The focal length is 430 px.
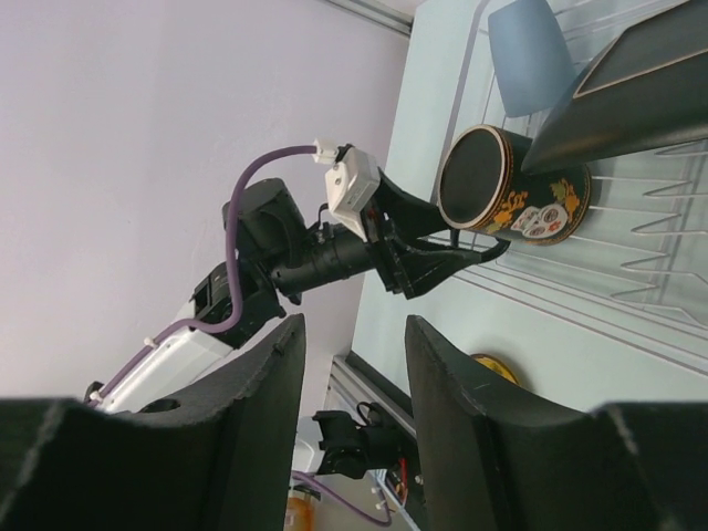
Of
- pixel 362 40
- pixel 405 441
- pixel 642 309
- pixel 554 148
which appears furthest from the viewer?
pixel 362 40

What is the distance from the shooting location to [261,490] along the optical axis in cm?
7.8

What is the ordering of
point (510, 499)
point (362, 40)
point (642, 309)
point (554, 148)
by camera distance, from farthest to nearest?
point (362, 40)
point (642, 309)
point (554, 148)
point (510, 499)

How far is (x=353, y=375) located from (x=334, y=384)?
96mm

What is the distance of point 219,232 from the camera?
84.3 cm

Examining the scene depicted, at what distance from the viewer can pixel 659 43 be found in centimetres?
28.3

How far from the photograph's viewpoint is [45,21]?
2.225 ft

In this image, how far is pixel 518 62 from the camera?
443 mm

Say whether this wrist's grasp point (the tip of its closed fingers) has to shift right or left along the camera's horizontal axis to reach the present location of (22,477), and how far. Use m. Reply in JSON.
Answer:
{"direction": "left", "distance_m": 0.023}

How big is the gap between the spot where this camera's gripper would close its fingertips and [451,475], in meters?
0.08

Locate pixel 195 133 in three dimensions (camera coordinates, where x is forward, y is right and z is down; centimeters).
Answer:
(79.3, -30.2, -25.0)

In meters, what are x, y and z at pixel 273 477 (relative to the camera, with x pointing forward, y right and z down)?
(0.087, -0.017, 0.042)

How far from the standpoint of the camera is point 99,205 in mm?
753

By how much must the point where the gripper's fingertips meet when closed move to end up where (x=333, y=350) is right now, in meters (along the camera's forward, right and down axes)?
(0.831, -0.057, 0.166)

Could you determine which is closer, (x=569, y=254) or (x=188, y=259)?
(x=569, y=254)

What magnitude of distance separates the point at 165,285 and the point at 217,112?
0.34 meters

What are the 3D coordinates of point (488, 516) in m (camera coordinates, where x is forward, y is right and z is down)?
(0.061, 0.018, 0.035)

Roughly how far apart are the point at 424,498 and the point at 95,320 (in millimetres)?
845

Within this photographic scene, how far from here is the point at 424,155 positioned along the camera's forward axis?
29.49 inches

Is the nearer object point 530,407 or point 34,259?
point 530,407

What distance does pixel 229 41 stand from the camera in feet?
2.59

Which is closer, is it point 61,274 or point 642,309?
point 642,309

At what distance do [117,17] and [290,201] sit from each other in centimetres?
57.6

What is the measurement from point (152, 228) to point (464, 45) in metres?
0.63

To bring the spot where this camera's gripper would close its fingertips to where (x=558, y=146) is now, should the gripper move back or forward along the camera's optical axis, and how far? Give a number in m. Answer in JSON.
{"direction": "forward", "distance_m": 0.163}

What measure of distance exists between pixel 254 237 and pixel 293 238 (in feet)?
0.12

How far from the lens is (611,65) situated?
30.9cm
